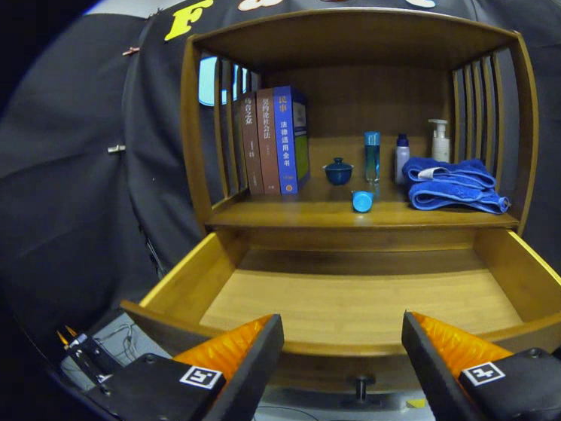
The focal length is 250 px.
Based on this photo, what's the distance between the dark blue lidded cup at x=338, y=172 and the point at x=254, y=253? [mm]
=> Approximately 272 millimetres.
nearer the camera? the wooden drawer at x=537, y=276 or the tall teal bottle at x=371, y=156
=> It looks like the wooden drawer is nearer.
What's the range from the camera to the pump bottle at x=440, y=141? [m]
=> I'd say 0.463 metres.
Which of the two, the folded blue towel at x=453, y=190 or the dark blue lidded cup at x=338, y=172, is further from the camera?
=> the dark blue lidded cup
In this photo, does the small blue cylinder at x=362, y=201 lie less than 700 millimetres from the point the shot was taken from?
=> Yes
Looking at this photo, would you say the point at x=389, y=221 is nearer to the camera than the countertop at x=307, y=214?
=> Yes
